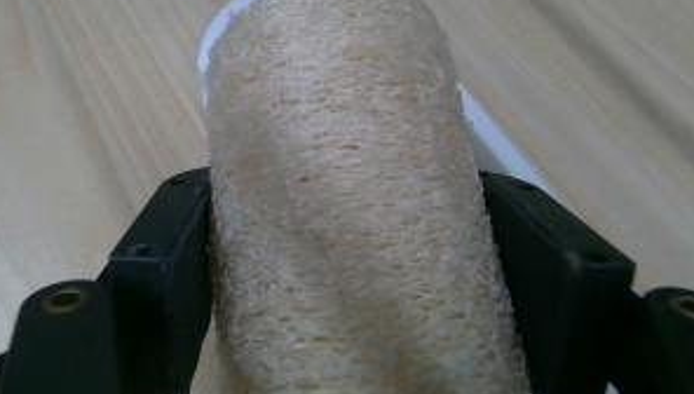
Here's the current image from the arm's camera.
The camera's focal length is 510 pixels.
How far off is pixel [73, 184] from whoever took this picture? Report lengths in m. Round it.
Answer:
Approx. 0.14 m
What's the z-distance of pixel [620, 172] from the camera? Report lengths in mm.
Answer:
Approx. 163 mm
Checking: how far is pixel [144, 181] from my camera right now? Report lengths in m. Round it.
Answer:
Approx. 0.14 m
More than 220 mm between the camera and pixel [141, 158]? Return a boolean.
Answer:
False
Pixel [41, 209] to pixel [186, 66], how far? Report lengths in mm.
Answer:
Approx. 62 mm
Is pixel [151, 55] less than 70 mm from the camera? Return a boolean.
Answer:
False
